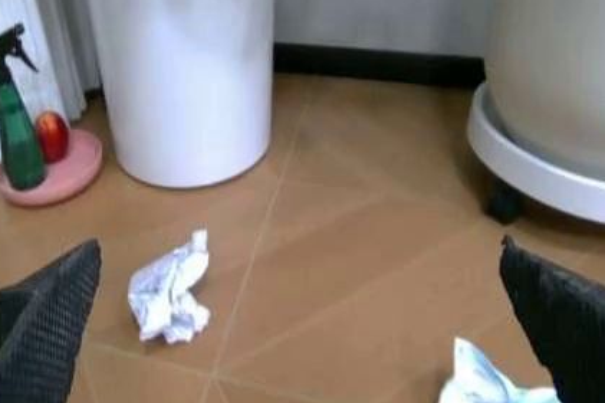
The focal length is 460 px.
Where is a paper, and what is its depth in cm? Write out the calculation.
Position in the image: (165, 310)
Edges: (128, 287), (192, 286)
Span in the image = √((192 - 128)² + (287 - 286)²) = 64 px
True span ≈ 9.2 cm
Depth = focal length × true span / span in the image = 460 × 9.2 / 64 = 66.1 cm
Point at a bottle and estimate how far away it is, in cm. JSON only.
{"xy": [22, 159], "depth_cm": 90.3}
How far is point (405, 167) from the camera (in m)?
0.932
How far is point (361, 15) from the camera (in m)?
1.174
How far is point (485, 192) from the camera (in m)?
0.866
